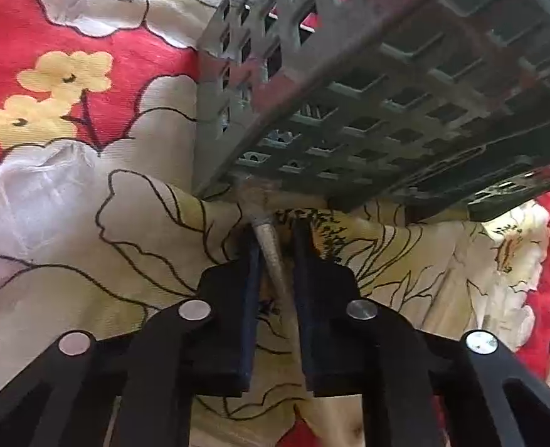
- does the camera sit more than 6.9 inches from point <309, 439>
- no
- does the camera sit more than 5.1 inches from point <2, 251>
- no
- does the camera sit more than 5 inches from point <483, 128>
- no
- does the camera sit more than 6 inches from point <274, 338>
- no
